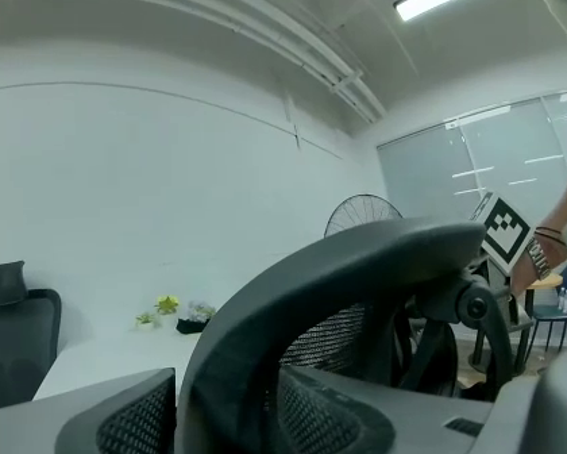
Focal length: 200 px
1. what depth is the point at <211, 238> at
About 121.6 centimetres.
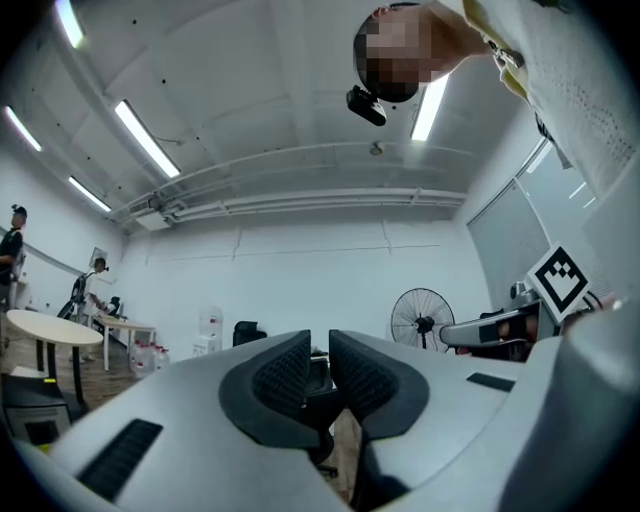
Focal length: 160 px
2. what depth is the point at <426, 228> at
About 261.2 centimetres.
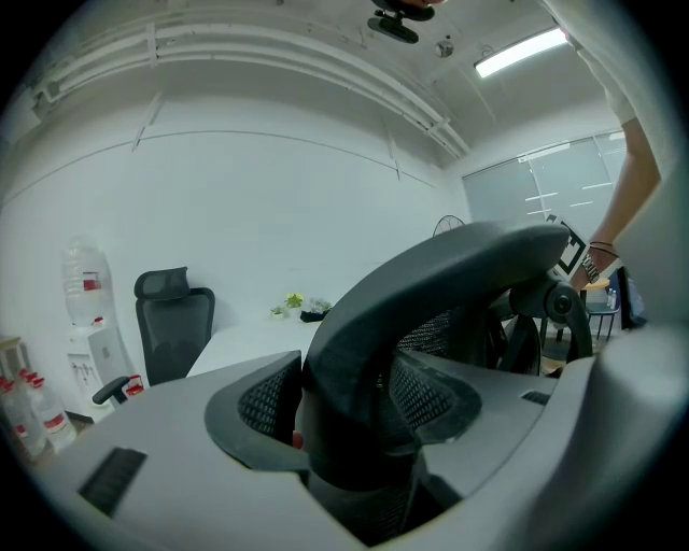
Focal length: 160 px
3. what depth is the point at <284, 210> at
About 116.8 centimetres.
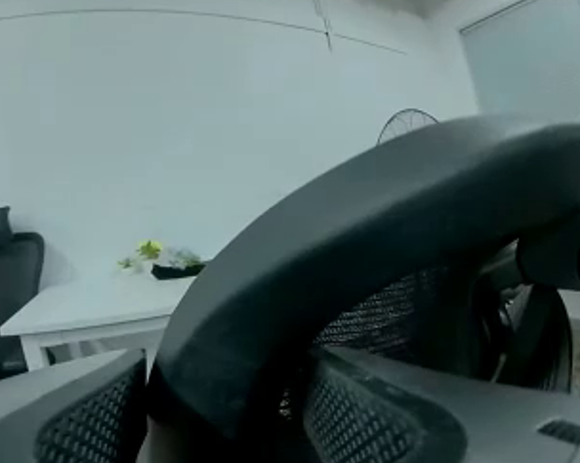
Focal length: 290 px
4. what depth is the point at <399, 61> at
About 237.8 centimetres.
